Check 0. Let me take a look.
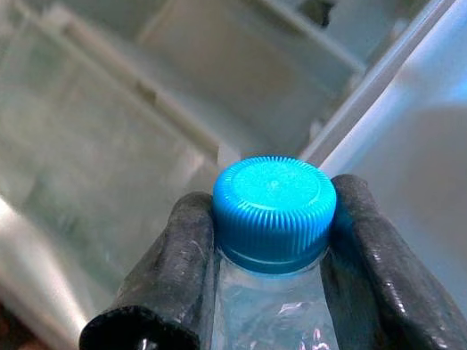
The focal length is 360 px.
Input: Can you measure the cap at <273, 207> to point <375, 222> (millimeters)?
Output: 21
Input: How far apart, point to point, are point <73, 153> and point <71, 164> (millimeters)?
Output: 14
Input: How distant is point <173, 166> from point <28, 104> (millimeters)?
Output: 205
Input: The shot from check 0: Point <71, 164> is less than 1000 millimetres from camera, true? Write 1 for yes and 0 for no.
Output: 1
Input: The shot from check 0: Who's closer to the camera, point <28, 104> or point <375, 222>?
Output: point <375, 222>
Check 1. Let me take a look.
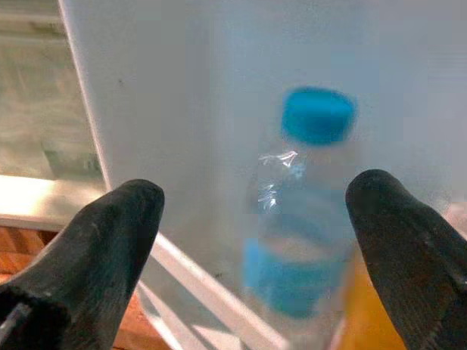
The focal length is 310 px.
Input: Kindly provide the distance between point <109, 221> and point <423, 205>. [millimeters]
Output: 74
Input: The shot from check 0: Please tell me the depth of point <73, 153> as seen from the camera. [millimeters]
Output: 443
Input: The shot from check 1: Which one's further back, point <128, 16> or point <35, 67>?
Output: point <35, 67>
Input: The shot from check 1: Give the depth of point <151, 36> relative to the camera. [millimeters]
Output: 154
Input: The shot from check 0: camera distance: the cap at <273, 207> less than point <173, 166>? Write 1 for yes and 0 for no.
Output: 1
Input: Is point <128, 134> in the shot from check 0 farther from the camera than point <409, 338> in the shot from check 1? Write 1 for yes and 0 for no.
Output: 1
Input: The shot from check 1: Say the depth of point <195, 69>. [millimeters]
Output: 180
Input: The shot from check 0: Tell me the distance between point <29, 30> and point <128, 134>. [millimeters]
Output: 173
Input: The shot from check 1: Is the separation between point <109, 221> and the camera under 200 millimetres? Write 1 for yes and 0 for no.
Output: 1
